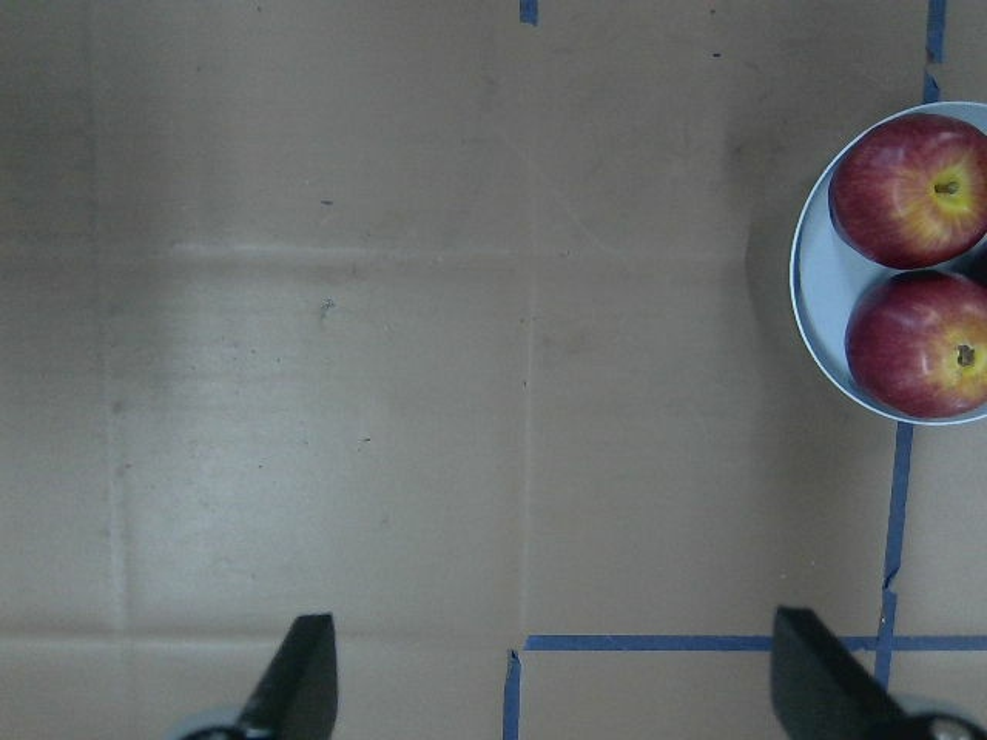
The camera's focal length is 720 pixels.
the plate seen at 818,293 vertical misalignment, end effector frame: Up by 76 mm
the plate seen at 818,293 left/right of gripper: Right
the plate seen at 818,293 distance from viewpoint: 418 mm
